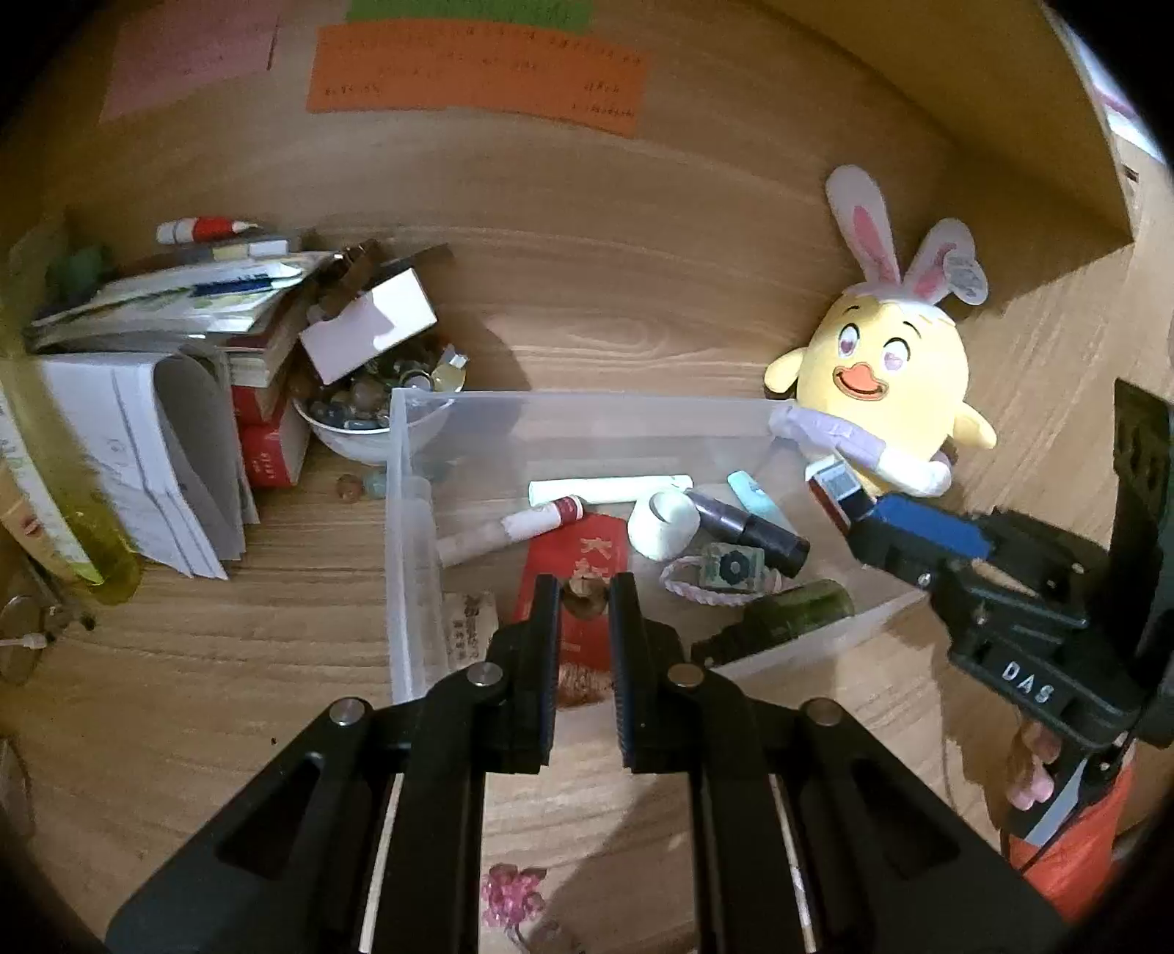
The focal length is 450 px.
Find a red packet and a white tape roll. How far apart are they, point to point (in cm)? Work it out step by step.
Red packet: at (588, 548), depth ≈ 24.6 cm
White tape roll: at (662, 525), depth ≈ 24.4 cm
Offset in the image plane ≈ 4.2 cm
Depth offset = 24.6 − 24.4 = 0.2 cm
Total distance = √(offset in the image plane² + depth offset²) = √(4.2² + 0.2²) = 4.2 cm
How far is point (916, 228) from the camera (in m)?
0.31
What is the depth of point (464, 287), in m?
0.28
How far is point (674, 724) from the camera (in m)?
0.07
